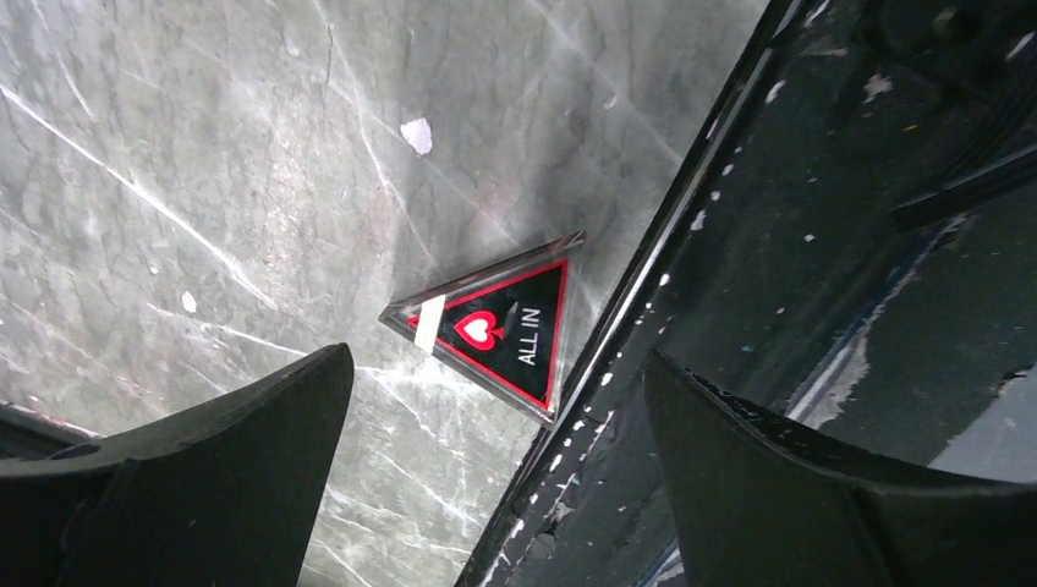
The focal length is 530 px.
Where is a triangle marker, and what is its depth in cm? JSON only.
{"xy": [484, 321], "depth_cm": 16.9}
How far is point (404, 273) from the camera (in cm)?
17.2
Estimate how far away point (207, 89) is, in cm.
15.2
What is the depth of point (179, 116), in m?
0.157
